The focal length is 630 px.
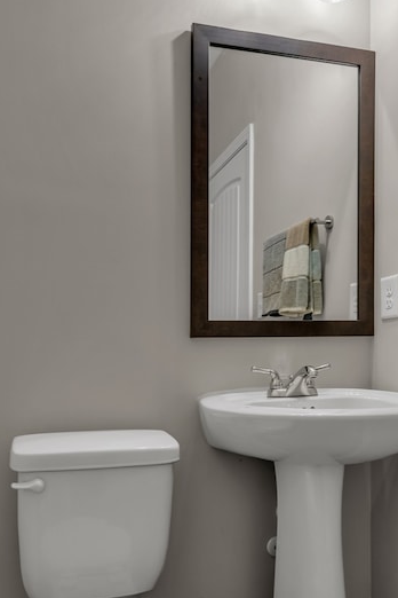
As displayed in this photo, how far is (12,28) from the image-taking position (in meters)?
1.74

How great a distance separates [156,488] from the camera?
1.51m

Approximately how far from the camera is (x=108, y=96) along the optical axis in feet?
5.90

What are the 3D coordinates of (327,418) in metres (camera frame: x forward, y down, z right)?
(1.38, 0.27, 0.29)

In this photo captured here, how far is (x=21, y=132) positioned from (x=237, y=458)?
1.08m

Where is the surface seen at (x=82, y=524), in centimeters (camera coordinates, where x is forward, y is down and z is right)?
(145, 52, -27)

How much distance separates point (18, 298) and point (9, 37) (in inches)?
26.8

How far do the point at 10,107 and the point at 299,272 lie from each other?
91cm

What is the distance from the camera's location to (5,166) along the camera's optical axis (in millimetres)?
1714

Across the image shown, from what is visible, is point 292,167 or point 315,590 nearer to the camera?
point 315,590

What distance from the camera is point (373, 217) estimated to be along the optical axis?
199 centimetres

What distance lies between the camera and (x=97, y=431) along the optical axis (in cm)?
170

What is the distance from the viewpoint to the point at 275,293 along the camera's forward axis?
6.15ft

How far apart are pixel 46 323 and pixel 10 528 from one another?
1.80 feet

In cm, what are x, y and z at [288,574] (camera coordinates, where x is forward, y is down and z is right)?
(160, 73, 24)

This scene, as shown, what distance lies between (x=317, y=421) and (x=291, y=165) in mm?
864

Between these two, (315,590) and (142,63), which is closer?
(315,590)

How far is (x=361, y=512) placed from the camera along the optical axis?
1.95 metres

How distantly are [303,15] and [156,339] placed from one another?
1.09 m

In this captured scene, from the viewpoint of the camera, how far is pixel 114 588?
1.46 m
